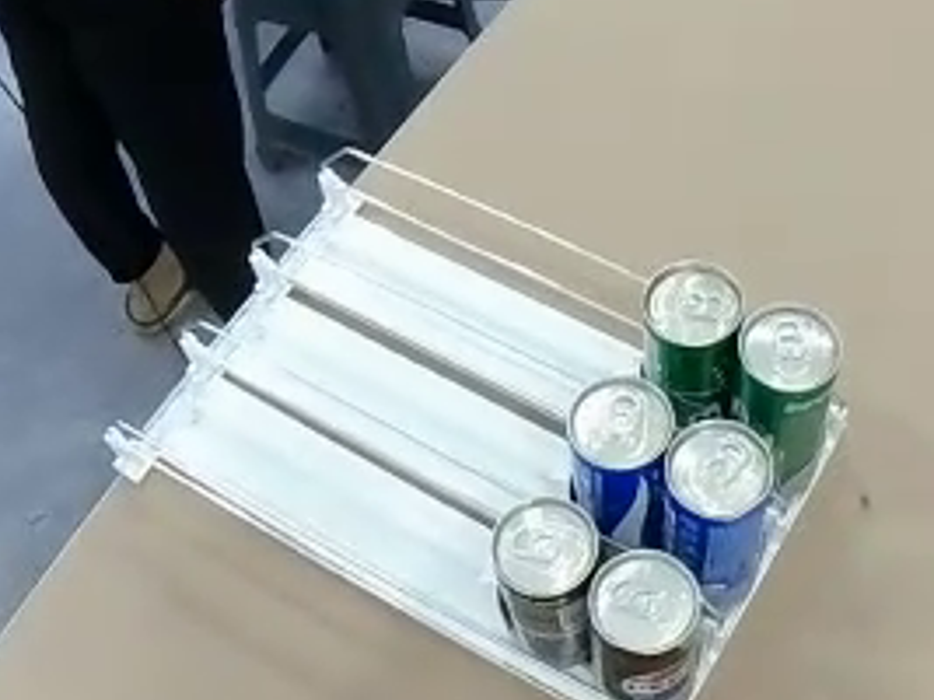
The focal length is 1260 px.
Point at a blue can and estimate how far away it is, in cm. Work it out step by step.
Pixel: (617, 421)
Edge pixels: (575, 463), (662, 463)
Size in pixels = 662 - 575 = 87 px
Actual size ≈ 4.1 cm
Distance from the camera = focal length * actual size / size in pixels = 1260 * 4.1 / 87 = 59.4 cm
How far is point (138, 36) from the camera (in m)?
1.21
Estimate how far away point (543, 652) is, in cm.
66.2
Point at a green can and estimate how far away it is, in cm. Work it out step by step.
Pixel: (788, 348)
Edge pixels: (739, 393), (830, 393)
Size in pixels = 830 - 739 = 91 px
Actual size ≈ 4.6 cm
Distance from the camera = focal length * actual size / size in pixels = 1260 * 4.6 / 91 = 63.7 cm
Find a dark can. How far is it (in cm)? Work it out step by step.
Pixel: (641, 593)
Edge pixels: (592, 633), (701, 633)
Size in pixels = 701 - 592 = 109 px
Actual size ≈ 5.0 cm
Distance from the camera = focal length * actual size / size in pixels = 1260 * 5.0 / 109 = 57.8 cm
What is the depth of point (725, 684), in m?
0.68
